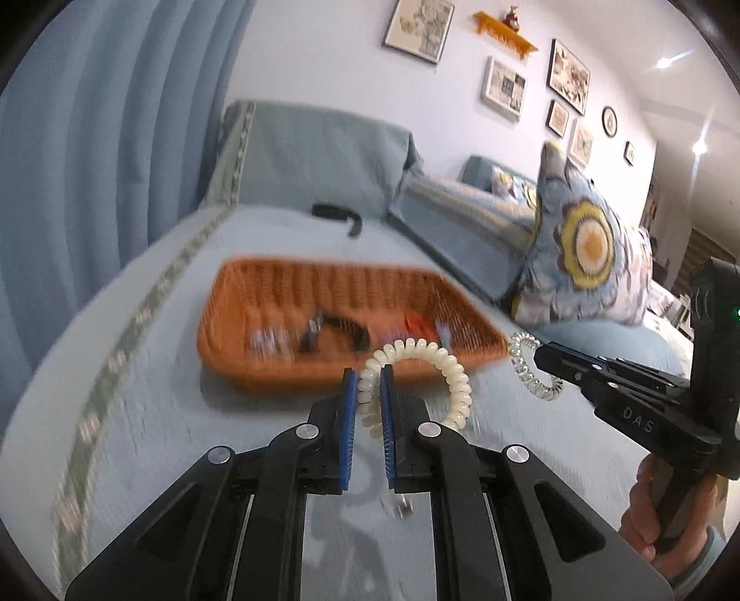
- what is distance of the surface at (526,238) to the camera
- 550 millimeters
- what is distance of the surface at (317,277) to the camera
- 352 millimeters
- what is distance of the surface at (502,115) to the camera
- 1239 millimeters
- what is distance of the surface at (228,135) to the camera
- 879 millimeters
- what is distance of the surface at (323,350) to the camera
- 272 millimeters
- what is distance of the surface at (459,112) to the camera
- 1197 millimeters
